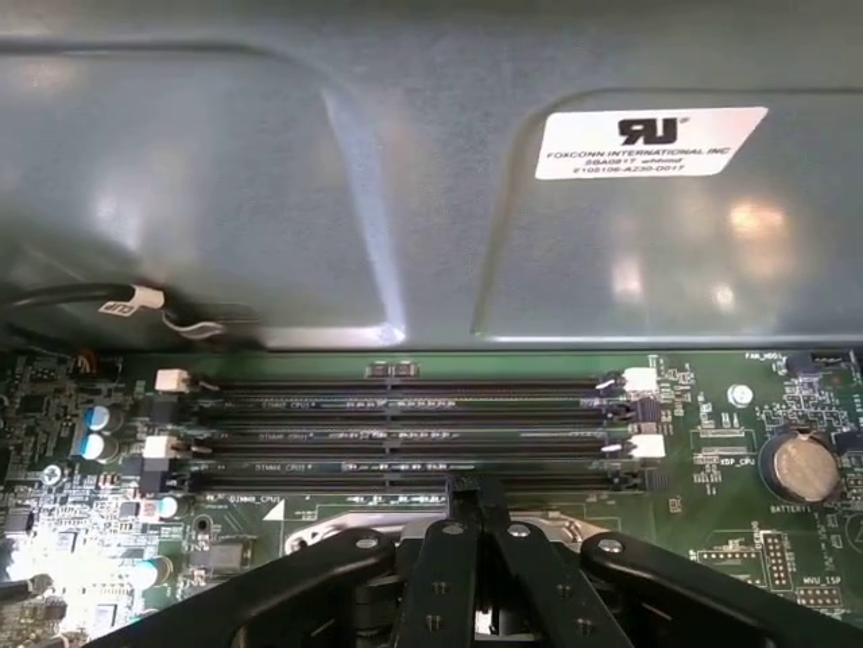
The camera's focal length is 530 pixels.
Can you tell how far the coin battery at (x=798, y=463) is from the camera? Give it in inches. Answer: 6.6 in
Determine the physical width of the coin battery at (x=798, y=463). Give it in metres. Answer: 0.023 m
